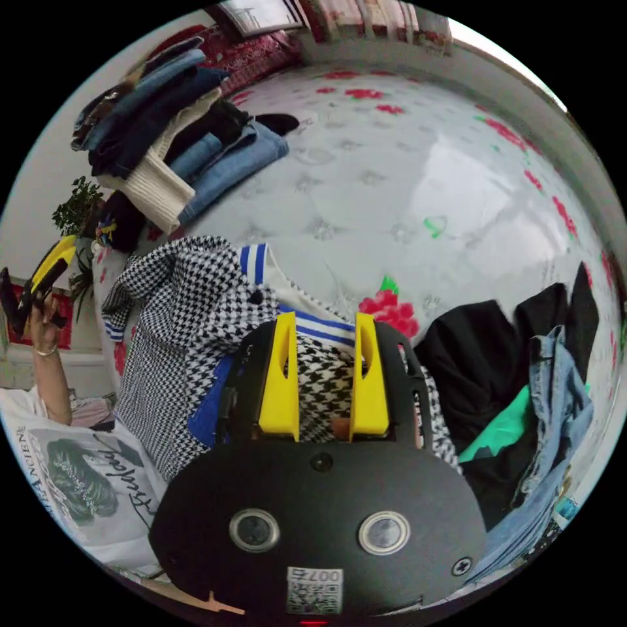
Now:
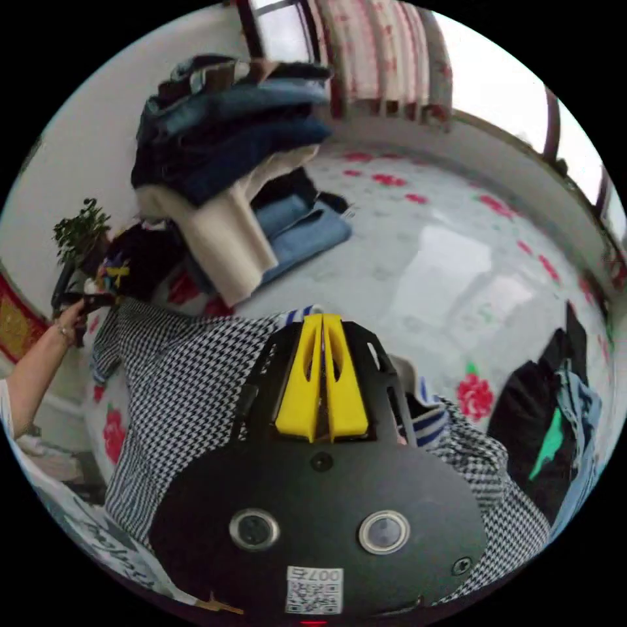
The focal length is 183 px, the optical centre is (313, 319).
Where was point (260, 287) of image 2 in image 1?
[201, 212]
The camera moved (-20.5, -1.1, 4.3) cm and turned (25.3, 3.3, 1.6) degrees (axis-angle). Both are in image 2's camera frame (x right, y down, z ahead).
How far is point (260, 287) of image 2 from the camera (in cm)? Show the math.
Same point in image 1: (201, 212)
Lens distortion: too large to triangulate
Depth by eye ≈ 40.8 cm
